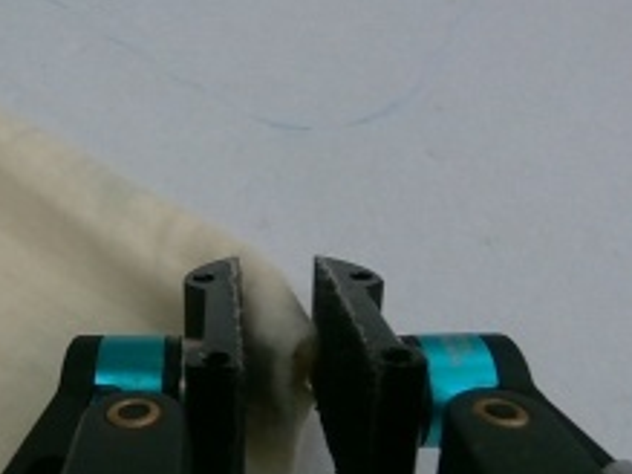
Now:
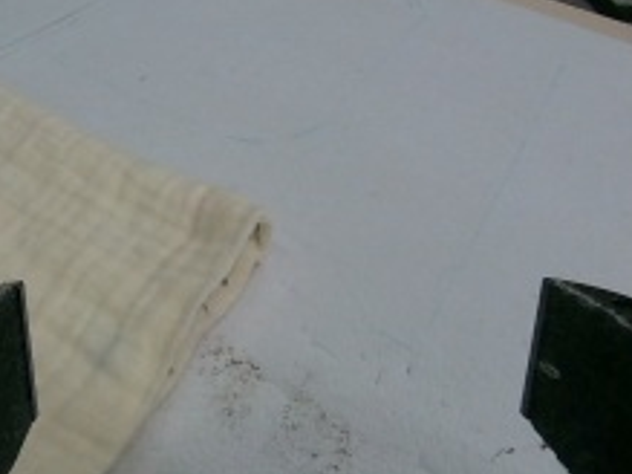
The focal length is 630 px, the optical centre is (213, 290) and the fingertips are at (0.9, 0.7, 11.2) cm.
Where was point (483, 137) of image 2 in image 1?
out of view
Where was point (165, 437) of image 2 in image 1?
out of view
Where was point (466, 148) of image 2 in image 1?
[621, 159]
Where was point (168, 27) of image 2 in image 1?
out of view
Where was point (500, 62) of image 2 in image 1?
out of view
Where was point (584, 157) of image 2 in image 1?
out of view
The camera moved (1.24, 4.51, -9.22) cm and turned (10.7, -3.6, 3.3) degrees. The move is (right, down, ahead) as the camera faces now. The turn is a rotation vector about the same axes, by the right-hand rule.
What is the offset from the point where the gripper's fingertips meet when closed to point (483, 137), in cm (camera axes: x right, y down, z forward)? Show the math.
Match in image 1: out of view, so can't triangulate
Depth ≈ 25.4 cm
Right of the camera = (x - centre x) · depth / focal length = (483 - 213) · 25.4 / 630 = 10.9 cm
Down from the camera = (y - centre y) · depth / focal length = (137 - 290) · 25.4 / 630 = -6.2 cm
Offset = (right, down, depth) - fingertips = (10.9, -6.2, 25.4) - (0.9, 0.7, 11.2) = (10.0, -6.9, 14.2) cm
Is that point where the fingertips would close? no
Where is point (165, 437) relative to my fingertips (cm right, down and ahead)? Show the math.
Match in image 1: out of view, so can't triangulate
Depth ≈ 15.9 cm
Right of the camera = (x - centre x) · depth / focal length = (165 - 213) · 15.9 / 630 = -1.2 cm
Down from the camera = (y - centre y) · depth / focal length = (437 - 290) · 15.9 / 630 = 3.7 cm
Offset = (right, down, depth) - fingertips = (-1.2, 3.7, 15.9) - (0.9, 0.7, 11.2) = (-2.1, 3.0, 4.7) cm
Is that point where the fingertips would close? no
